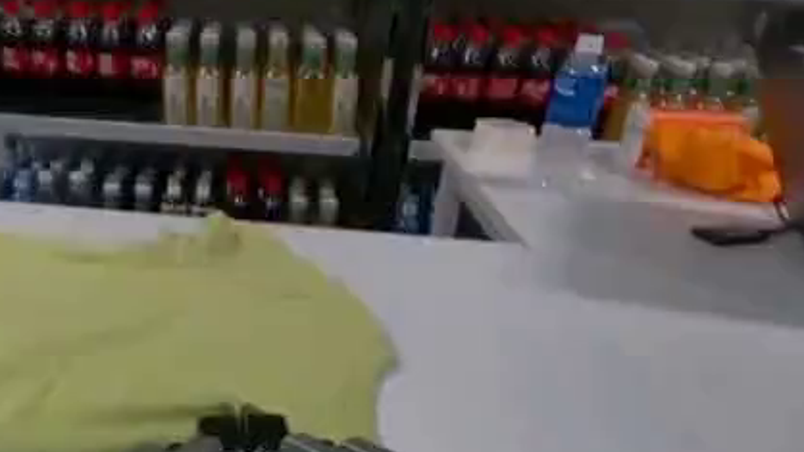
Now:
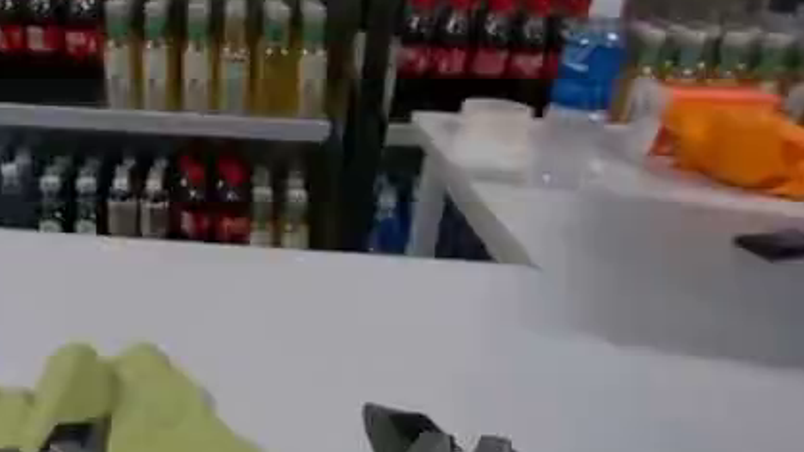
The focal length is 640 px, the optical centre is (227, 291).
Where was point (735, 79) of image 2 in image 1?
[722, 104]
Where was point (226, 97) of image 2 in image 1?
[268, 115]
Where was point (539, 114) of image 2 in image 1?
[538, 132]
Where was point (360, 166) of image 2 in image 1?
[385, 178]
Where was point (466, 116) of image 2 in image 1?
[478, 133]
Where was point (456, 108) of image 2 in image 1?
[470, 127]
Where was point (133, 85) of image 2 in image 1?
[188, 104]
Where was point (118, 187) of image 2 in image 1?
[170, 193]
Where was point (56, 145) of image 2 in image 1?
[118, 156]
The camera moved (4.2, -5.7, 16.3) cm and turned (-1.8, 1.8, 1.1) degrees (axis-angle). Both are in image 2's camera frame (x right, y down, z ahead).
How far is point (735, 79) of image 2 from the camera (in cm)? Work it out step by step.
Same point in image 1: (722, 104)
Lens distortion: too large to triangulate
Estimated depth: about 117.0 cm
